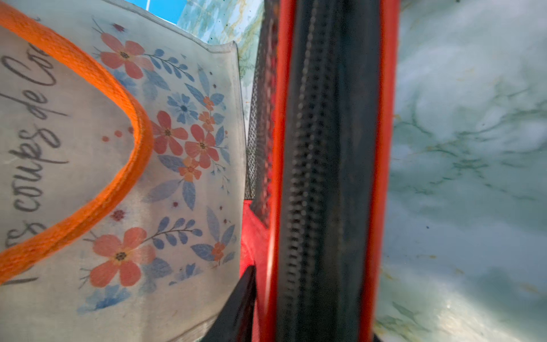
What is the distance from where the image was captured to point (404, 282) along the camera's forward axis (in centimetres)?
12.0

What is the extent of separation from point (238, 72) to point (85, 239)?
0.756 ft

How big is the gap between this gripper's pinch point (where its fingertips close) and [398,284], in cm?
8.0

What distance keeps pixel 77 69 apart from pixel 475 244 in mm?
259

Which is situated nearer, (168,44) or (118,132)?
(118,132)

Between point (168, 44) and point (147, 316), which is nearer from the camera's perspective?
point (147, 316)

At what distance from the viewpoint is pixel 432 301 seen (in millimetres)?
111

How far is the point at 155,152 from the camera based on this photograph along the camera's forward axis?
170mm

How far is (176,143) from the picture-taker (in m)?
0.188

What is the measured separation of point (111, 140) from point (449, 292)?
242 mm

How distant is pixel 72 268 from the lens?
12.5 centimetres

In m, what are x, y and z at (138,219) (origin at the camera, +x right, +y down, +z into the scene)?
(-0.117, 0.038, 0.153)

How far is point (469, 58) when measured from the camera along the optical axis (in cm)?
10.4

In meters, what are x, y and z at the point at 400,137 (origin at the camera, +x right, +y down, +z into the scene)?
(0.076, -0.018, 0.126)

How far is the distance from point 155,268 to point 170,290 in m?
0.024

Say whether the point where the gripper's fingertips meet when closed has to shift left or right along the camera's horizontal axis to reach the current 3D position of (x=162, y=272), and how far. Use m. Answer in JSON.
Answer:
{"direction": "left", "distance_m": 0.104}

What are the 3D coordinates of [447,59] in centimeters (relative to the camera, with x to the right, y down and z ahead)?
(9.4, -5.8, 11.0)

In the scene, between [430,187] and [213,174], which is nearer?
[430,187]

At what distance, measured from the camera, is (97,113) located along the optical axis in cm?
14.2

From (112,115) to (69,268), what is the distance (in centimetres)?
10.2

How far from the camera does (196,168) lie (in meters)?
0.200

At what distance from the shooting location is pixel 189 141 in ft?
0.656

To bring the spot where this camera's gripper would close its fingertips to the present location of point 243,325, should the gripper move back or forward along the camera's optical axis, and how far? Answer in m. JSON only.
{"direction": "back", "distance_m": 0.027}

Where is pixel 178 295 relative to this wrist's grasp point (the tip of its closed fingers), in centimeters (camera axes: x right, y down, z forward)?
(-9.4, 5.5, 7.3)

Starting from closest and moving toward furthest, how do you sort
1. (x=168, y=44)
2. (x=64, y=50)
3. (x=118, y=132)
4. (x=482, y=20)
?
(x=482, y=20) → (x=64, y=50) → (x=118, y=132) → (x=168, y=44)

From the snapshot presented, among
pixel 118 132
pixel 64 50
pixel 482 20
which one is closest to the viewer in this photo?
pixel 482 20

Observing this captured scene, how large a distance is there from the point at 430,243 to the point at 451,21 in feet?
0.397
